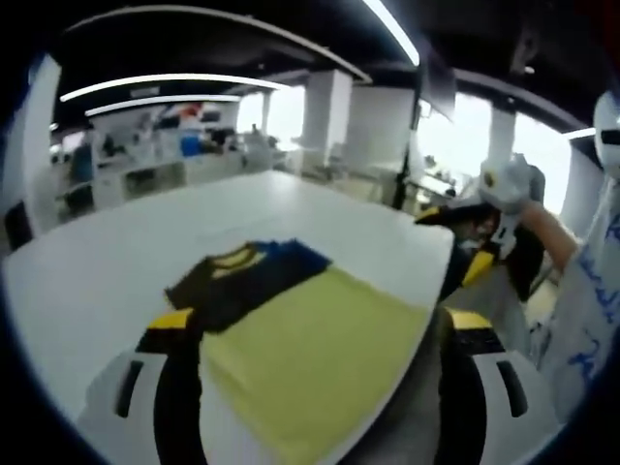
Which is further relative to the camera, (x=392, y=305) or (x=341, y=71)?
(x=341, y=71)

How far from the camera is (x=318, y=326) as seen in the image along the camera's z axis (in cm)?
32.0

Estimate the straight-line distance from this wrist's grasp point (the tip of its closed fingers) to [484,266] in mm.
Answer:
190

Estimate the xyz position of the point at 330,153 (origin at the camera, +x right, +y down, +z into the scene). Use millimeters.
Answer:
(276, -1513, 4134)

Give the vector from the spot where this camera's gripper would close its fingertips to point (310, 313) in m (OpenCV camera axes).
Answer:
(-0.010, 0.106, 0.223)

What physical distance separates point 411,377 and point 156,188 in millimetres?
4403

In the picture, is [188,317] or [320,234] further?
[320,234]

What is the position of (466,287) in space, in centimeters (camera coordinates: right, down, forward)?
(15.8, 6.5, 17.1)

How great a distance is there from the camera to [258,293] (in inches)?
14.66

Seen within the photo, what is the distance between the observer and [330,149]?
4.179 m

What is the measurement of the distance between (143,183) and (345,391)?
494.8 centimetres

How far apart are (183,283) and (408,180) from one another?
97.7cm

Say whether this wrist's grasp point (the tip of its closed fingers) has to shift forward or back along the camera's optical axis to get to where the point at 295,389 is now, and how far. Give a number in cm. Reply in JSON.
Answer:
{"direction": "forward", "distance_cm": 8.6}

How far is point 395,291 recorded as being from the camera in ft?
1.376

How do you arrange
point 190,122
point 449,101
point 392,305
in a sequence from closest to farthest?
point 392,305, point 449,101, point 190,122

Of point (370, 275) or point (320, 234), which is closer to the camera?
point (370, 275)

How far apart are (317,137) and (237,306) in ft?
15.138

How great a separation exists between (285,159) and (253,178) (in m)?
1.769

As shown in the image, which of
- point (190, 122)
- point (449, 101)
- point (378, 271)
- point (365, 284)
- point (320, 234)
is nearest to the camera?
point (365, 284)

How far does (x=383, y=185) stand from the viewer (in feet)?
8.310

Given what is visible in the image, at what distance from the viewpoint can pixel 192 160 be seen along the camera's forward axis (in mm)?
1959

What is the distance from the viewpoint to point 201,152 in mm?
2147

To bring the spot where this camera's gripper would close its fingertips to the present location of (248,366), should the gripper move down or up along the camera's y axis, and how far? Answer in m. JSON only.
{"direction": "down", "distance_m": 0.148}

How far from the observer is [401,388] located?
0.216 meters

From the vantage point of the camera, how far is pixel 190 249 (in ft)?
1.527

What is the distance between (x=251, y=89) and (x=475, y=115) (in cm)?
602.7

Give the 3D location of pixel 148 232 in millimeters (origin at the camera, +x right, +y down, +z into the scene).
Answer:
(-542, 19, 499)
